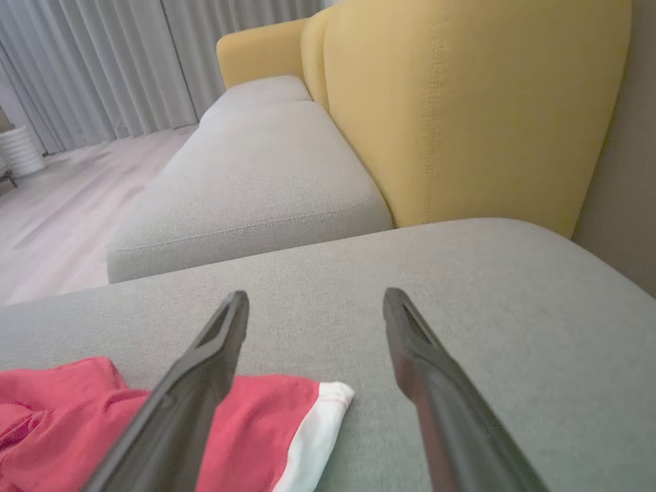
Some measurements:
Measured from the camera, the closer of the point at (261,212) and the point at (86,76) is the point at (261,212).
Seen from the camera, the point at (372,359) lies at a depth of 10.6 inches.
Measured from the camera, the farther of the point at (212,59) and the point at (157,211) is the point at (212,59).
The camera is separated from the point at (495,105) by 19.1 inches.
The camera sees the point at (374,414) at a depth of 9.1 inches.
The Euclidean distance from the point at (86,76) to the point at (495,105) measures 157.8 inches.
